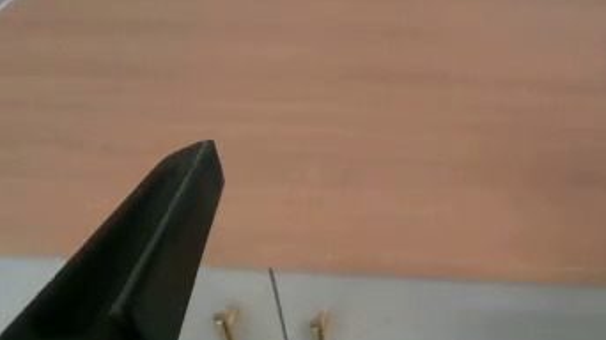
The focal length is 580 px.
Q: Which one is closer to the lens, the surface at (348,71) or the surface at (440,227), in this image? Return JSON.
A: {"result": "surface at (440,227)"}
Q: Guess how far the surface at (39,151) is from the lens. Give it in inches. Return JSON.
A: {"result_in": 23.2}
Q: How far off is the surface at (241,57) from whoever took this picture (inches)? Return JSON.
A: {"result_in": 27.3}
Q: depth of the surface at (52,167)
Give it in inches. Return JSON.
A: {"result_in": 22.4}
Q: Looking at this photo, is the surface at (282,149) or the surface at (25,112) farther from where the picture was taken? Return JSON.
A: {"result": "surface at (25,112)"}
